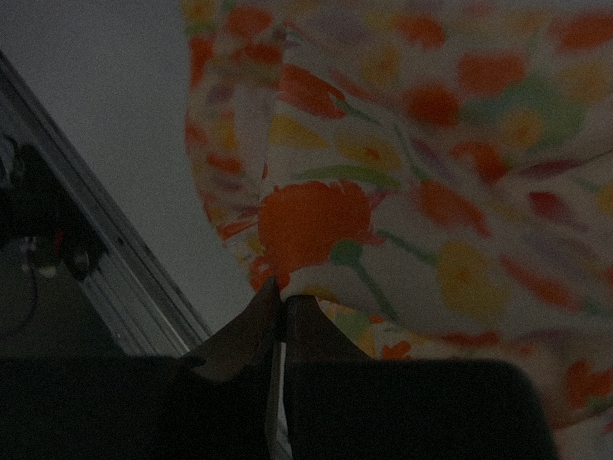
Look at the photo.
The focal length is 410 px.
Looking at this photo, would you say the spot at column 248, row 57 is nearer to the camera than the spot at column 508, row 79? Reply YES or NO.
NO
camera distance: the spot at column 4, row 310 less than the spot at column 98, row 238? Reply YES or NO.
NO
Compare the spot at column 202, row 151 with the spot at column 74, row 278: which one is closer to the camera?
The spot at column 202, row 151
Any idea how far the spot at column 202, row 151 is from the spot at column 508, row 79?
24.0 cm
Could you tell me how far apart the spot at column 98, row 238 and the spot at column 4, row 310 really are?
25.5 cm
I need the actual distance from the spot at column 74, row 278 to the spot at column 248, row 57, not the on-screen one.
38.7 cm
